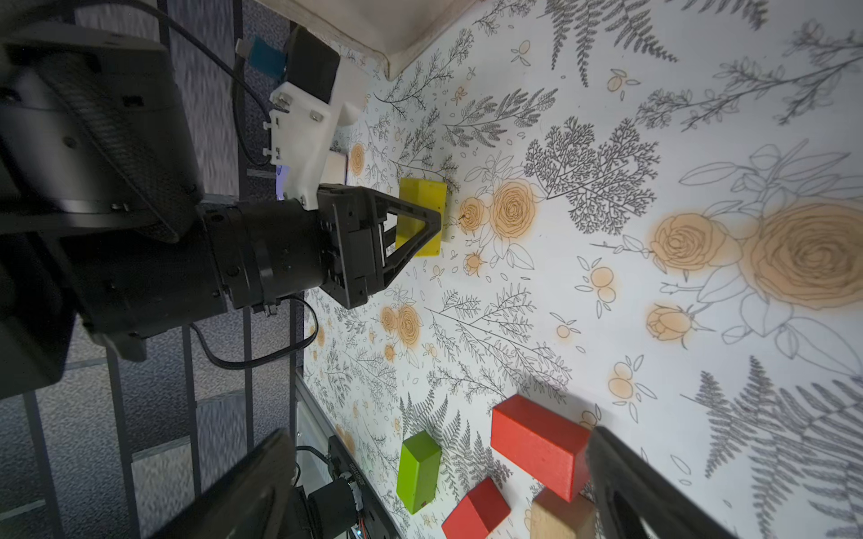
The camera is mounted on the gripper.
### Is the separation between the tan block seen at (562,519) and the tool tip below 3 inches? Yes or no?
no

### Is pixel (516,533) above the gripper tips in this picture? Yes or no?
No.

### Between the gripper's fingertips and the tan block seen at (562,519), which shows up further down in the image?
In the image, the tan block seen at (562,519) appears further down.

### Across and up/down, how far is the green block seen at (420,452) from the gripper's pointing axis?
It's 1.6 centimeters to the left and 19.6 centimeters down.

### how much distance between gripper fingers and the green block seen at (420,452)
It measures 23.6 centimeters.

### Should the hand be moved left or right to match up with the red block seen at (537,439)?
Hmm, right.

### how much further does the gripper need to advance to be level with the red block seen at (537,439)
The red block seen at (537,439): 6.3 centimeters.

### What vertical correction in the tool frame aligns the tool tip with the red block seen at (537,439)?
The TCP, moving up or down in the end effector's frame to center on the red block seen at (537,439), needs to go 8.3 centimeters down.

